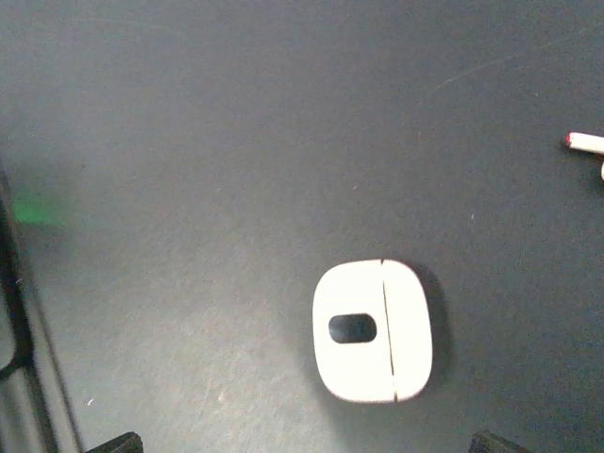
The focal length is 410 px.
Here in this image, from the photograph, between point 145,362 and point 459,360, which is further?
point 145,362

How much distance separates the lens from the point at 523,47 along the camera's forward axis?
7.56 inches

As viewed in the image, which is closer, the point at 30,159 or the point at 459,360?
the point at 459,360

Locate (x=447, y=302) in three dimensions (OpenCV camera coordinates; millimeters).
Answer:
(61, 32, 171)

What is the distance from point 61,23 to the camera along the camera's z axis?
27.7cm

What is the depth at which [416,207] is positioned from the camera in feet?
0.60

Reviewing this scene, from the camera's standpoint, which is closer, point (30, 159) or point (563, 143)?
point (563, 143)

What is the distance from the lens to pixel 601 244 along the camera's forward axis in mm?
163

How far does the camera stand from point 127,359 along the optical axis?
19.9 cm

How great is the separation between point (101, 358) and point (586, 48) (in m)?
0.27

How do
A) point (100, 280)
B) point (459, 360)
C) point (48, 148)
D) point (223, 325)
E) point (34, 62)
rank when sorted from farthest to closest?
point (34, 62) → point (48, 148) → point (100, 280) → point (223, 325) → point (459, 360)

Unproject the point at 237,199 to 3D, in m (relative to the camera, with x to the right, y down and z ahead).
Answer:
(-0.033, -0.014, 0.207)

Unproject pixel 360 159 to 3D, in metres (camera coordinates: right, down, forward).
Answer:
(0.028, -0.032, 0.197)

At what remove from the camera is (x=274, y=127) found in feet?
0.70

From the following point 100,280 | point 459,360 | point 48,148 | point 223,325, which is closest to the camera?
point 459,360

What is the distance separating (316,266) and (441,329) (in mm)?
59

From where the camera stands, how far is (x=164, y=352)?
0.20 metres

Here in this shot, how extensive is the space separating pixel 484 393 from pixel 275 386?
0.09 metres

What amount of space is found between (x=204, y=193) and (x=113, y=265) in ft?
0.20

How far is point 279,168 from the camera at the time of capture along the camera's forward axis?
20.6cm

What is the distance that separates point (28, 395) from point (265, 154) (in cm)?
17.4

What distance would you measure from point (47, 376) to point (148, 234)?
0.292 ft

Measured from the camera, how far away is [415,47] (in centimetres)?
20.6
